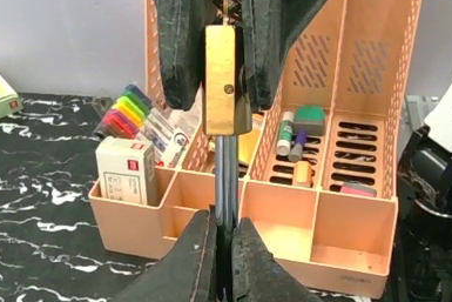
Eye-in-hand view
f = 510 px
the small white box @ [126, 155] width (real) (centimeters)	6.1
the small white box @ [126, 155] observed depth (centimeters)	53.9
